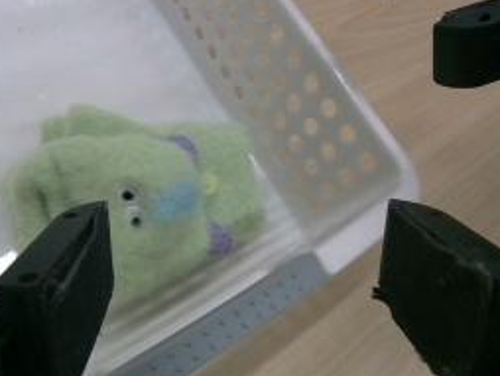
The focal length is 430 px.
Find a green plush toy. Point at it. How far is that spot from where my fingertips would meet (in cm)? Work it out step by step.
Where the fingertips would meet: at (251, 225), depth ≈ 11.4 cm
Green plush toy: at (170, 172), depth ≈ 17.0 cm
Ahead = object depth - fingertip depth = 17.0 - 11.4 = 5.6 cm
Right of the fingertips ≈ -2.7 cm
Down from the fingertips ≈ -1.7 cm
Distance = √(ahead² + right² + down²) = √(5.6² + (-2.7)² + (-1.7)²) = 6.4 cm
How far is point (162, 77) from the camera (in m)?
0.260
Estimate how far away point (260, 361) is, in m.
0.210
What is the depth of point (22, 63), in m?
0.235
